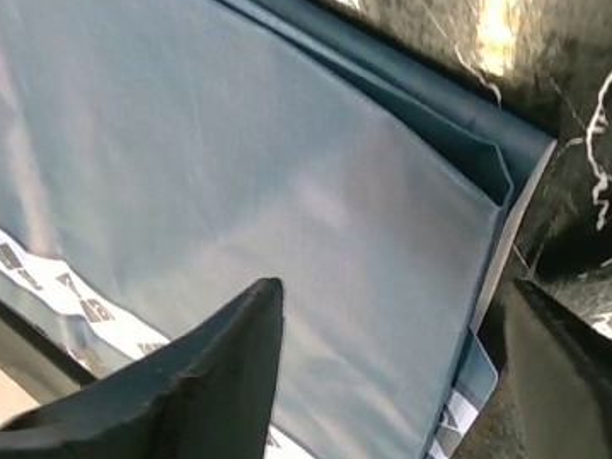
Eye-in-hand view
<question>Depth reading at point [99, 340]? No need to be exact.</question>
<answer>390 millimeters</answer>
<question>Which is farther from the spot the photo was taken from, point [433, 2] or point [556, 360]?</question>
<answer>Point [433, 2]</answer>
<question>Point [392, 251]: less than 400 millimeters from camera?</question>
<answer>Yes</answer>
